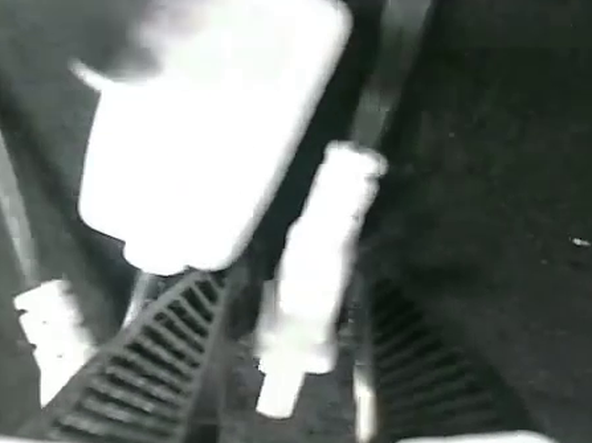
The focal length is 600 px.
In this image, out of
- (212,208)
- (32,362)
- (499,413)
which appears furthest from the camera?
(32,362)

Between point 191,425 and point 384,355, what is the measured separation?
0.105ft

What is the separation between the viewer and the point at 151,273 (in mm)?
123

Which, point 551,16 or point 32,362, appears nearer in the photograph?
point 551,16

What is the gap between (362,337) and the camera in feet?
0.337

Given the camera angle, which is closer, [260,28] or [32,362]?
[260,28]

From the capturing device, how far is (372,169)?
0.101 meters

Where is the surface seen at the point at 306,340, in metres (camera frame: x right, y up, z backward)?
(0.002, -0.022, -0.113)

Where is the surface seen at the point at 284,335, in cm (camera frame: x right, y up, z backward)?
(-0.2, -2.1, -11.3)

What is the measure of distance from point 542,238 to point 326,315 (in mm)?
40

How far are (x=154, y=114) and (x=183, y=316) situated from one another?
36mm

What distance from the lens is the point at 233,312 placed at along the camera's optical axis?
0.365 feet

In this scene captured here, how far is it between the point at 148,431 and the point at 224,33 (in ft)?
0.199

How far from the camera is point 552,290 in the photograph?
0.345 ft

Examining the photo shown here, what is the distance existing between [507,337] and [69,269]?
0.295 ft

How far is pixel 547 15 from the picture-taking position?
88 millimetres

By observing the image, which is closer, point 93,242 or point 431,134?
point 431,134

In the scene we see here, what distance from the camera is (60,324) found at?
125 mm

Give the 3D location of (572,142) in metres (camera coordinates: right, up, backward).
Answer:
(0.044, 0.013, -0.094)

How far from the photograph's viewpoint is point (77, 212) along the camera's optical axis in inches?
4.89

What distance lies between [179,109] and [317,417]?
0.071 m

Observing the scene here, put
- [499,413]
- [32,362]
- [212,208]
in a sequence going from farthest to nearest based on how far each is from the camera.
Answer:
1. [32,362]
2. [212,208]
3. [499,413]

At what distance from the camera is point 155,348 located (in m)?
0.100
